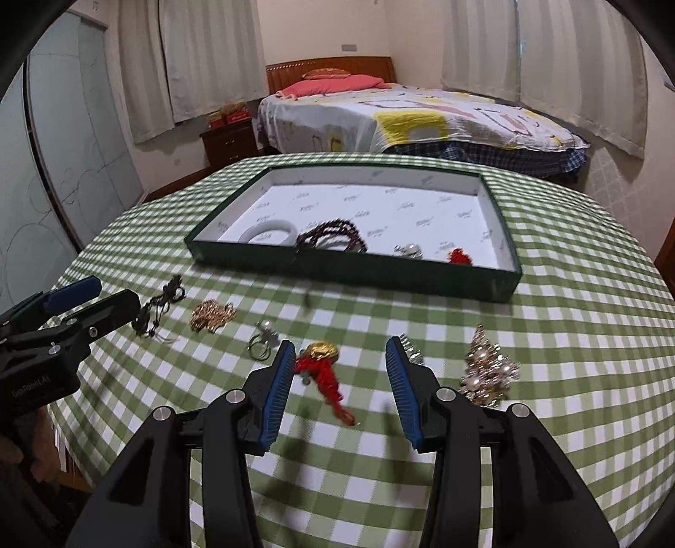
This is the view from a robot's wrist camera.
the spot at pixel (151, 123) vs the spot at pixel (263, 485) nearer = The spot at pixel (263, 485)
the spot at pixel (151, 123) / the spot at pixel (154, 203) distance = 207.2 cm
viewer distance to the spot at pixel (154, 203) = 45.6 cm
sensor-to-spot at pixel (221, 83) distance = 159.2 cm
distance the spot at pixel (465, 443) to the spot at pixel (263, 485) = 12.2 cm
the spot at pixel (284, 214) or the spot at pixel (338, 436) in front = The spot at pixel (338, 436)
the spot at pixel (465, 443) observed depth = 5.4 cm
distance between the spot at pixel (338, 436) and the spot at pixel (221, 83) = 257.9 cm
